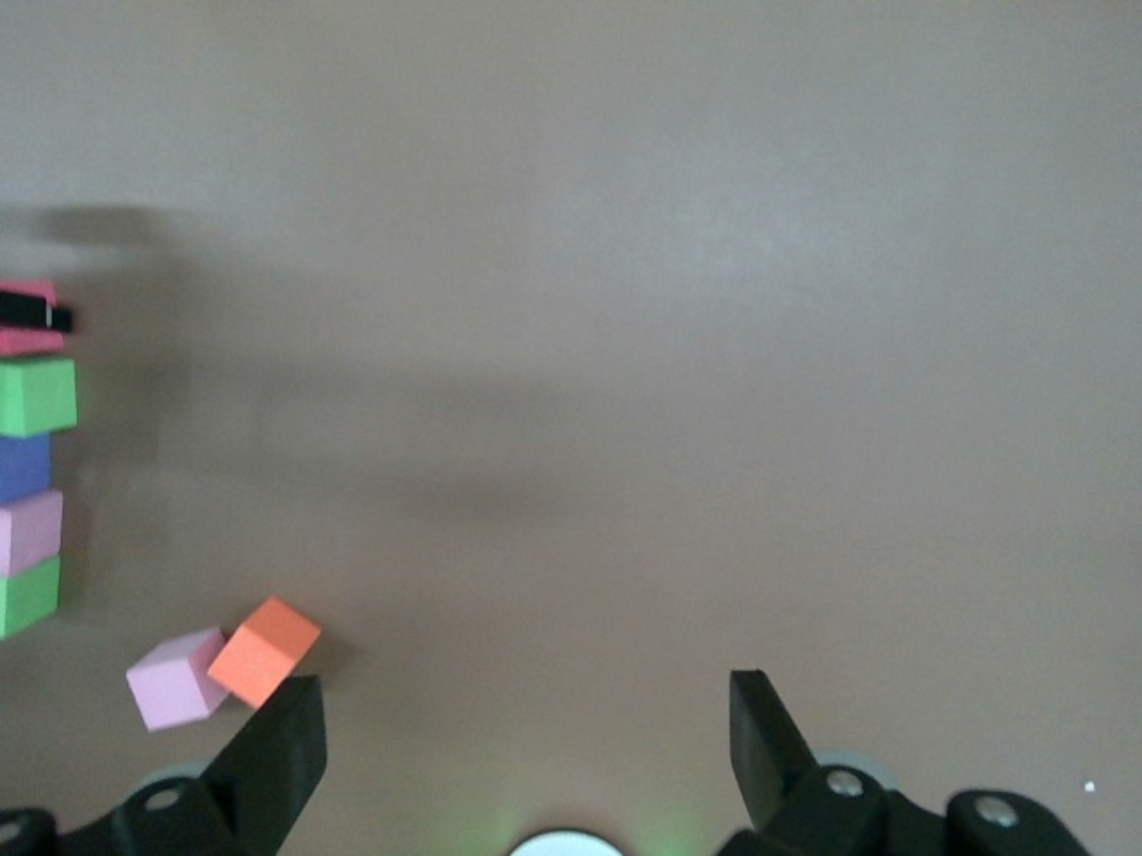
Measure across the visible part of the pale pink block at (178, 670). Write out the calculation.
Physical size ≈ 8.2 cm
Endpoints: (171, 640), (191, 721)
Size in pixels = √((191 - 171)² + (721 - 640)²) = 83 px
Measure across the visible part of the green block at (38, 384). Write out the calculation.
Physical size ≈ 6.7 cm
Endpoints: (38, 357), (38, 434)
Size in pixels = 434 - 357 = 77 px
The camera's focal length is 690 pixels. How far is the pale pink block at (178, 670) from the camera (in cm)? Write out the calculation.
Distance = focal length · physical size / size in pixels = 690 · 8.2 / 83 = 68.2 cm
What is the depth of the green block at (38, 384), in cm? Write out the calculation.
Distance = focal length · physical size / size in pixels = 690 · 6.7 / 77 = 60.0 cm
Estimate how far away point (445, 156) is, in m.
0.58
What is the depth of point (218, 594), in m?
0.68
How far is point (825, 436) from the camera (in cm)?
60.7
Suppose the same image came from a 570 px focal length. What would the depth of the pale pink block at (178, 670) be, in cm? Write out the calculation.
Distance = focal length · physical size / size in pixels = 570 · 8.2 / 83 = 56.3 cm
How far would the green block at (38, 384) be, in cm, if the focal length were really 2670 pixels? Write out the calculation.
Distance = focal length · physical size / size in pixels = 2670 · 6.7 / 77 = 232.3 cm
